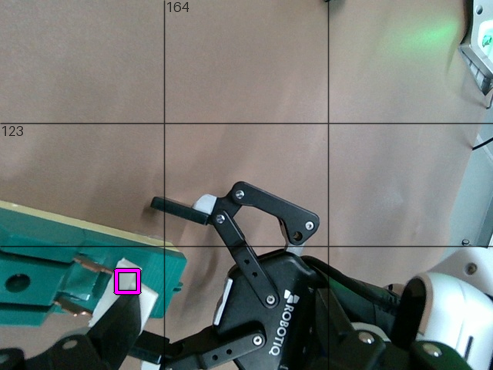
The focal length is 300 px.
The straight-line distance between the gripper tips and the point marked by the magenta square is 5.3 cm.
